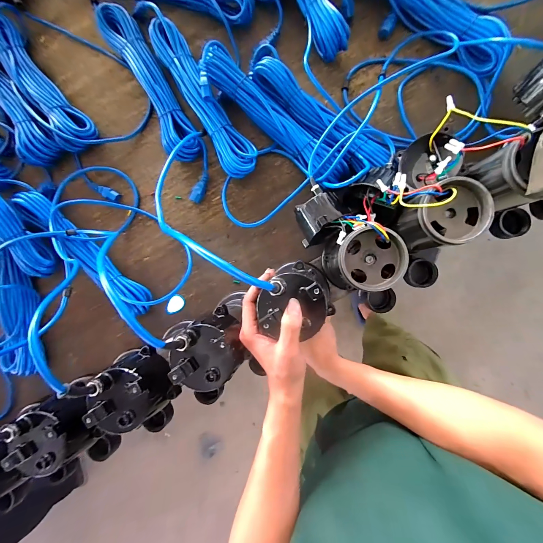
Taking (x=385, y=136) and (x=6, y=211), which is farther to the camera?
(x=6, y=211)

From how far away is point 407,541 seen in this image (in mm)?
222

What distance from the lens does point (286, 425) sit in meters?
0.32

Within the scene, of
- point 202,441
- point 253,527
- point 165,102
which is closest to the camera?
point 253,527

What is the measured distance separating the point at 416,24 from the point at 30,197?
0.85 metres

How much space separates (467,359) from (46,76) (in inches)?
76.13

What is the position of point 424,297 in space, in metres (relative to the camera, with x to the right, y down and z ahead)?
(0.768, 0.126, 1.271)

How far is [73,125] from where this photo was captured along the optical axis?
1.840ft

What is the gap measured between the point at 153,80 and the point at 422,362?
80.8 cm

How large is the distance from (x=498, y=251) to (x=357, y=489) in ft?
4.64

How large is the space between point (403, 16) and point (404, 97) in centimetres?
14.7

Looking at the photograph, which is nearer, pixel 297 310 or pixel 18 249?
pixel 297 310

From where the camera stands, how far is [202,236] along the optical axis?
575 millimetres

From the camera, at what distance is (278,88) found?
48.8 centimetres

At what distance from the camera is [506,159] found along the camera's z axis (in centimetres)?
32.8

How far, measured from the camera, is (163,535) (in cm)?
178.1

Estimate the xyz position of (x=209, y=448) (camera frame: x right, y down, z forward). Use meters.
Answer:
(-0.330, 0.953, 1.438)

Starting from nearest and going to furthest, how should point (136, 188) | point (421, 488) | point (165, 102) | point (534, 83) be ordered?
point (421, 488), point (534, 83), point (165, 102), point (136, 188)

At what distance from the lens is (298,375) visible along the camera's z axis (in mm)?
317

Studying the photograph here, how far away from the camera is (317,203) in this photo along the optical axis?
446 millimetres

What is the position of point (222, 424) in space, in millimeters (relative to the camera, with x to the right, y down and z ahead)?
(-261, 832, 1451)

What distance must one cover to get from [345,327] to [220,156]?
3.161ft

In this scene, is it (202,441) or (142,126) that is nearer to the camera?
(142,126)
